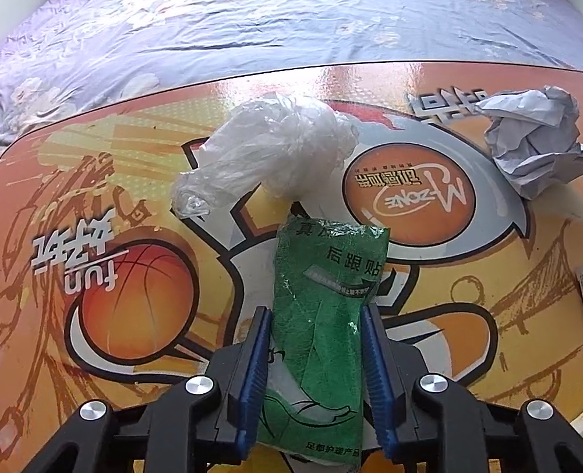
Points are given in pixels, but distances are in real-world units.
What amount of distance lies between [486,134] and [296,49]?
0.598 metres

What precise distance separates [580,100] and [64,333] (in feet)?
1.177

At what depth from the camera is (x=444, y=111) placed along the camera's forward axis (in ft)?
0.612

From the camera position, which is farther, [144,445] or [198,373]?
[198,373]

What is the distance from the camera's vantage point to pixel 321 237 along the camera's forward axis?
0.445 ft

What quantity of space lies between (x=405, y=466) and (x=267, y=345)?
0.064 meters

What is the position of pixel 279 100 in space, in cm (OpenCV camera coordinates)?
(-0.5, -5.3, 13.2)

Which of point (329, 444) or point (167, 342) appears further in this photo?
point (167, 342)

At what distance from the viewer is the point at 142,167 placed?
18.1 cm

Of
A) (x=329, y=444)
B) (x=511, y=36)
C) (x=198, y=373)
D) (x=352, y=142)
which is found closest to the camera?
(x=329, y=444)

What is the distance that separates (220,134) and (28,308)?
13.0cm

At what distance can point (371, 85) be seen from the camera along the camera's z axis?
202mm

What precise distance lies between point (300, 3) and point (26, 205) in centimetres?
85.2

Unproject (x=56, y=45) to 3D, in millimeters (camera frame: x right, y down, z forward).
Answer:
(-737, -577, 809)

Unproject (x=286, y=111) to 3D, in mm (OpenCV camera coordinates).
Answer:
(-2, -47, 130)

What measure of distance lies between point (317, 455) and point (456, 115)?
18.7 centimetres

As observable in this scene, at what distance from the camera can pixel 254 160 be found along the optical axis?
13.2 cm

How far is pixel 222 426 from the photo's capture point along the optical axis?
71 mm

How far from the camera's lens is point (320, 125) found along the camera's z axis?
0.133 m

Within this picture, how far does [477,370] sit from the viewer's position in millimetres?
114

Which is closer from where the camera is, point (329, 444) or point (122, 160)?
point (329, 444)

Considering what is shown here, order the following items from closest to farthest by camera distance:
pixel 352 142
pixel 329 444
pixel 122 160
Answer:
1. pixel 329 444
2. pixel 352 142
3. pixel 122 160

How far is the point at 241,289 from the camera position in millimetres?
140
